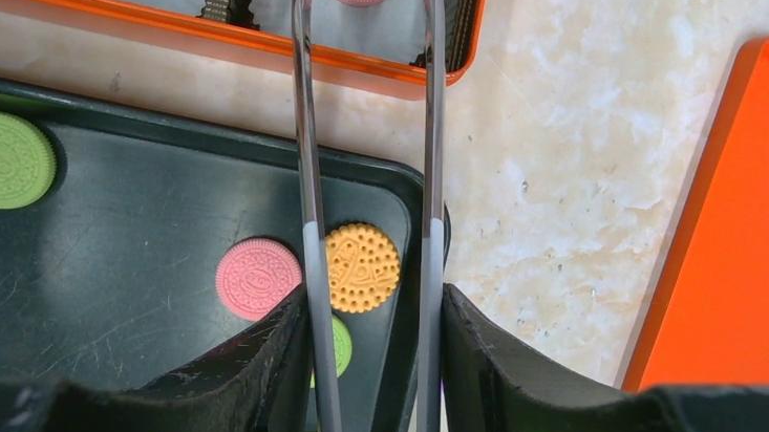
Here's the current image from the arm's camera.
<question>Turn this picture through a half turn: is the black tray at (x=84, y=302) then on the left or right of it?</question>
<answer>right</answer>
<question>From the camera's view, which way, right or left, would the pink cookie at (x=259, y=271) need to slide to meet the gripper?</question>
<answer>right</answer>
